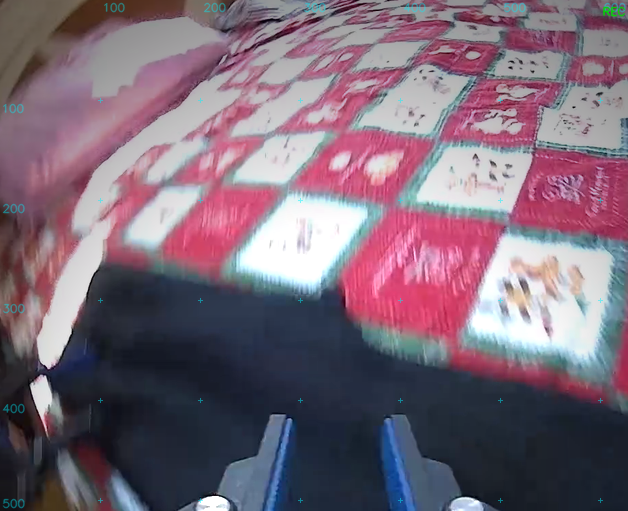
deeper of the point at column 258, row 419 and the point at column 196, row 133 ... the point at column 196, row 133
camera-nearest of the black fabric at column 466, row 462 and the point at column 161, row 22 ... the black fabric at column 466, row 462
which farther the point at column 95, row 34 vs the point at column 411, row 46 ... the point at column 95, row 34
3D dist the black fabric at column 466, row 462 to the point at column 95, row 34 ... 119.2 cm
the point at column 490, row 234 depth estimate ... 24.2 cm
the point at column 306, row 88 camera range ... 54.2 cm
